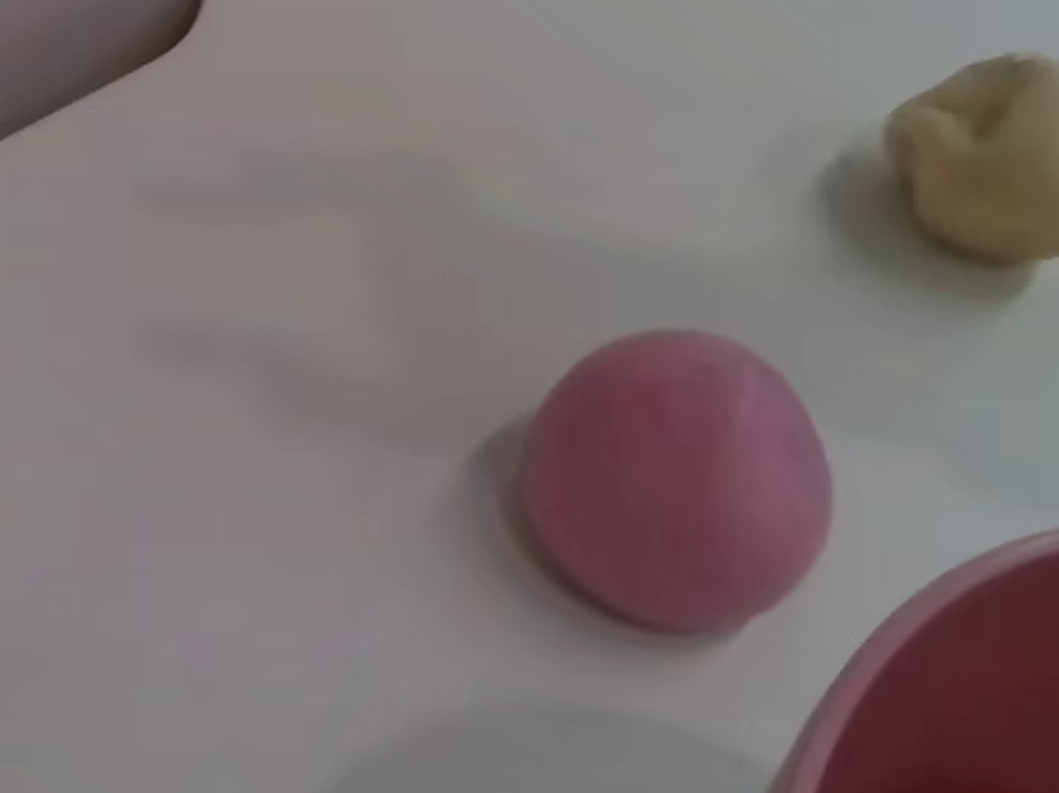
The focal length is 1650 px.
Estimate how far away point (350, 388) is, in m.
0.38
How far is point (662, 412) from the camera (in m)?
0.34
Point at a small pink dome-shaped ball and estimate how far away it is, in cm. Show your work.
Pixel: (678, 474)
Edges: (567, 374), (783, 591)
Span in pixels = √((783 − 567)² + (591 − 374)²) = 306 px
Actual span ≈ 6.2 cm
Distance = focal length × actual span / span in pixels = 1650 × 6.2 / 306 = 33.4 cm
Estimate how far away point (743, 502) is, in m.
0.33
